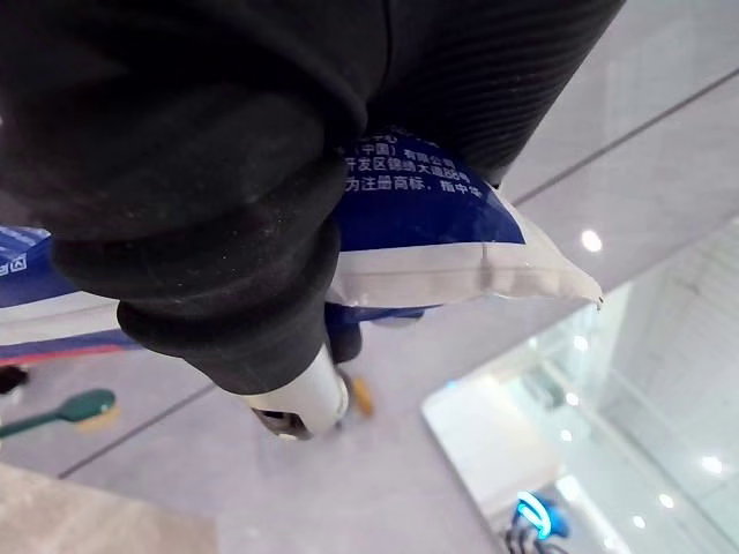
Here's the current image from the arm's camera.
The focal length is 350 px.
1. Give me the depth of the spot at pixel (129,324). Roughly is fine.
6 cm
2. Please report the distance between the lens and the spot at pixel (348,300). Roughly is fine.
8 cm
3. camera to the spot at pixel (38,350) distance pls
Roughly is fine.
12 cm
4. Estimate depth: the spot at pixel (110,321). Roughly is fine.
11 cm
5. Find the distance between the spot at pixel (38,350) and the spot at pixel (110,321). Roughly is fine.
4 cm
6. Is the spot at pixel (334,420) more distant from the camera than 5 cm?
Yes
